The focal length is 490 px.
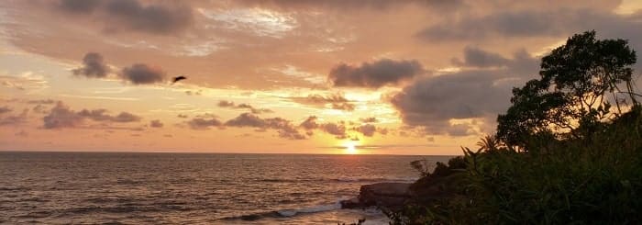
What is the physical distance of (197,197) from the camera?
72000mm

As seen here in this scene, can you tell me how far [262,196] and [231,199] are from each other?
6081mm

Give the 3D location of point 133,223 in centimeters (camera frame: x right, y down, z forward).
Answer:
(-1860, 1101, 4906)

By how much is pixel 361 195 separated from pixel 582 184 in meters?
51.5

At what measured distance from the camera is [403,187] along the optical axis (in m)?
53.2

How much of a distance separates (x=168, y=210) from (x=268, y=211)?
12049mm

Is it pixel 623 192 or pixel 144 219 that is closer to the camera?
pixel 623 192

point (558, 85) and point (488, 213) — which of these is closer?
point (488, 213)

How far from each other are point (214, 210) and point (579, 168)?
184ft

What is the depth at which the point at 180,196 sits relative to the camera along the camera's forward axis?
7300 centimetres

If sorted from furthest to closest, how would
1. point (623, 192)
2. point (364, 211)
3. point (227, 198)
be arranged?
point (227, 198)
point (364, 211)
point (623, 192)

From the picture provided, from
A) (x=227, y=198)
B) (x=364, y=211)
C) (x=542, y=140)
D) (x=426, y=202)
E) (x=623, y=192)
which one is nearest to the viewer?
(x=623, y=192)

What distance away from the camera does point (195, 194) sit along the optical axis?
253 ft

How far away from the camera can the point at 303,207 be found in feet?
200

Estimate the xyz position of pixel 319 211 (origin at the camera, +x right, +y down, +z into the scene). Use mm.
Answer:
(-154, 11088, 55375)

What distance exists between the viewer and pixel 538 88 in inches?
1489

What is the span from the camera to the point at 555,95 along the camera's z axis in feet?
118

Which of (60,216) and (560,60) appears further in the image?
(60,216)

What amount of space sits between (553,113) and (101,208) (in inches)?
1982

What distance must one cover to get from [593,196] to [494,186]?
1172 millimetres

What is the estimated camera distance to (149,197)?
7119 cm

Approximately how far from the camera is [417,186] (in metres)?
46.5

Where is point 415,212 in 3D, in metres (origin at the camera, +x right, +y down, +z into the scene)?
(1.81, 1.91, 9.44)
